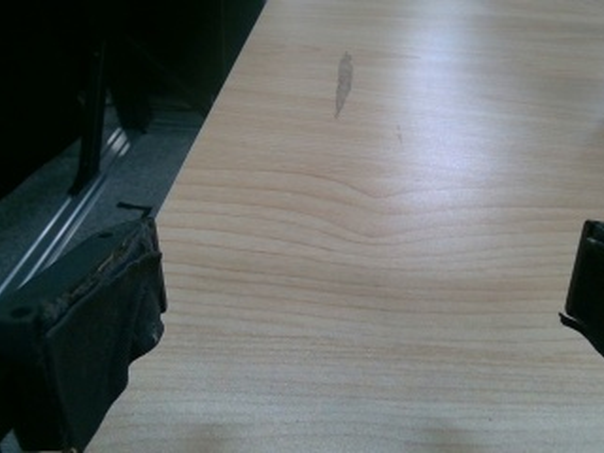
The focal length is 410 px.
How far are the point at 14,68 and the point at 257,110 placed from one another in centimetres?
103.4

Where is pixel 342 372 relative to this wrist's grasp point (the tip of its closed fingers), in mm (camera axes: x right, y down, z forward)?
(-3, 38, 13)

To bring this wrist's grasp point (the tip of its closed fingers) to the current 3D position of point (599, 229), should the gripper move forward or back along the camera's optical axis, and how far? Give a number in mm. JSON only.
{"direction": "back", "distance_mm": 36}

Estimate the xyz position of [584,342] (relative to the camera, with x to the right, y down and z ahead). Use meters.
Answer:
(0.097, 0.040, 0.134)

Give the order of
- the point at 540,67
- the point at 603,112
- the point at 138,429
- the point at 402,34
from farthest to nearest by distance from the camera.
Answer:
the point at 402,34
the point at 540,67
the point at 603,112
the point at 138,429

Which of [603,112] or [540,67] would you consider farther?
[540,67]

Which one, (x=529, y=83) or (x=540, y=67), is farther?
(x=540, y=67)

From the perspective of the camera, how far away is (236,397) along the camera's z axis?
121 millimetres

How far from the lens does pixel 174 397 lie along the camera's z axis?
12.0 centimetres

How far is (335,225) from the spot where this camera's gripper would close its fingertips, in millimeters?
60

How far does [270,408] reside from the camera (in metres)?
0.119

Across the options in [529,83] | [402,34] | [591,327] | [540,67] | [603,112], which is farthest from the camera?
[402,34]

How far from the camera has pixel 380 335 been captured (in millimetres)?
136

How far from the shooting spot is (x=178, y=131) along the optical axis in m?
1.476

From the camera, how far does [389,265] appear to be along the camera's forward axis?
158 millimetres

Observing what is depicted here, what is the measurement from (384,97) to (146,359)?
20.3 cm

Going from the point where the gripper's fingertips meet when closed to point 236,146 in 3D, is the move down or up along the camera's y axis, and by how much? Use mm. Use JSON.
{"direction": "up", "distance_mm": 49}

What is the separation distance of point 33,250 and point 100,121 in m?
0.428

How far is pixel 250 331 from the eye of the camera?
0.136 m

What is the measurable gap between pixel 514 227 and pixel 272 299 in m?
0.110

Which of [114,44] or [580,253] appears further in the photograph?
[114,44]

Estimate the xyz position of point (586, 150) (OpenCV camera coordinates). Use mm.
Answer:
(159, -43, 220)

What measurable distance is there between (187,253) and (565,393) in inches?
5.41

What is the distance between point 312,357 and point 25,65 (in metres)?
1.192

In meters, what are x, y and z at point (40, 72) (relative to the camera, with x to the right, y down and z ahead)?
(-0.660, -0.389, 1.065)

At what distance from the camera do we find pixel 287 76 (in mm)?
271

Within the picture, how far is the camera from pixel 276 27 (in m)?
0.334
